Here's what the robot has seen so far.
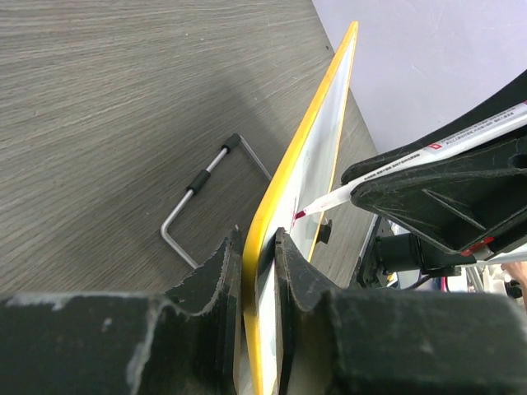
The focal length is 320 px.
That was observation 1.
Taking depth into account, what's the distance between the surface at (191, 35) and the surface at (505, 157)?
roughly 30.6 centimetres
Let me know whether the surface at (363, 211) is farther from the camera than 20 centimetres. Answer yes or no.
yes
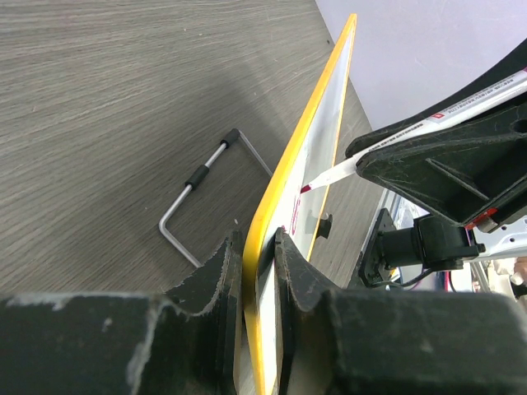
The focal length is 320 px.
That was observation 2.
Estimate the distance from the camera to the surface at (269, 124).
roughly 40.7 centimetres
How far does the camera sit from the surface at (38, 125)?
roughly 20.4 centimetres
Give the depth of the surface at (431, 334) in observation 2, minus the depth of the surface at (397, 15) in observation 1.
-59.2 centimetres
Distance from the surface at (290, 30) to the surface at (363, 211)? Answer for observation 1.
roughly 33.5 centimetres
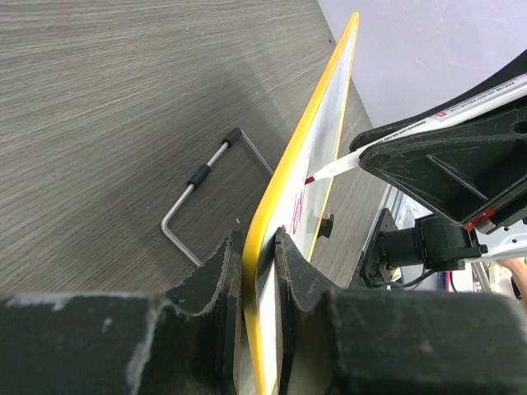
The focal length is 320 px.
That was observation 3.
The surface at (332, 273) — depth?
roughly 43.0 centimetres
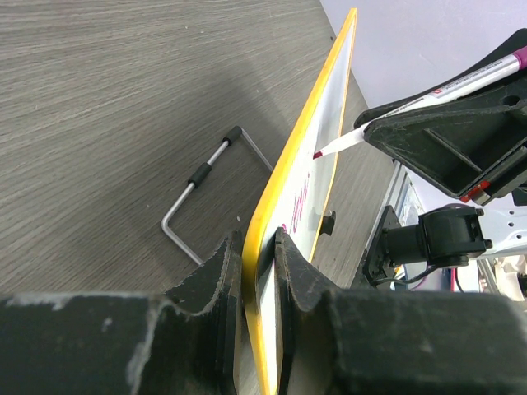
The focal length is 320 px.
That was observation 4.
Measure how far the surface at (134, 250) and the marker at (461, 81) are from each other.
roughly 23.9 centimetres
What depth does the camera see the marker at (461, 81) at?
roughly 19.1 centimetres
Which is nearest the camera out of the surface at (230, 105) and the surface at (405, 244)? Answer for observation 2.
the surface at (230, 105)
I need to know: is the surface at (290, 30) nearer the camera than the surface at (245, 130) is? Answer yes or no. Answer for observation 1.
no
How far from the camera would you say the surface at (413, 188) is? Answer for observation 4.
roughly 80.3 centimetres
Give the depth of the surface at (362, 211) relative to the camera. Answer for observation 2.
roughly 56.2 centimetres
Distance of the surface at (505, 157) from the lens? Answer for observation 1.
roughly 15.5 centimetres
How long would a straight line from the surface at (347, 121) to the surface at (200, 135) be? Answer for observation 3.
roughly 38.2 centimetres
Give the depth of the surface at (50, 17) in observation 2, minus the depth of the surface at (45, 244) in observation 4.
3.7 centimetres
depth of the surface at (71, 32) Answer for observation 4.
roughly 23.7 centimetres
